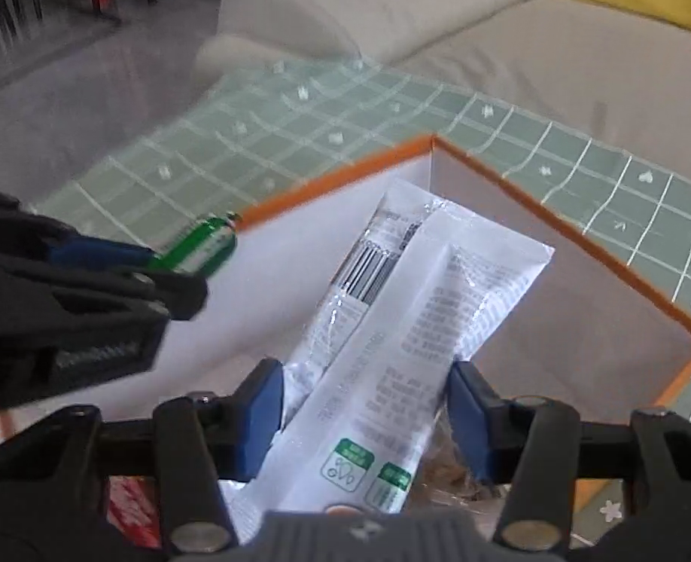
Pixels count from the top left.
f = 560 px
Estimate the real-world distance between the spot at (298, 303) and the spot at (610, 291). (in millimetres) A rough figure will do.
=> My estimate is 194 mm.
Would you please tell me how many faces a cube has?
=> Six faces
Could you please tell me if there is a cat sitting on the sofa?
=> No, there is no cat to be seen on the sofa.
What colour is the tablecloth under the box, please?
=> The tablecloth is light green with white lines.
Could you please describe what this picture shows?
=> A gripper is holding a shiny packet with printed text and a barcode over an open box on a patterned tablecloth, while another gripper holding a small item is at the left and a sofa is behind.
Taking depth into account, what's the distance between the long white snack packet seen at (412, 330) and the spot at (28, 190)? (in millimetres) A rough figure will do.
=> I get 1387 mm.
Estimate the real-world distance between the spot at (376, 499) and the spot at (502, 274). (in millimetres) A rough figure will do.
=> About 71 mm apart.
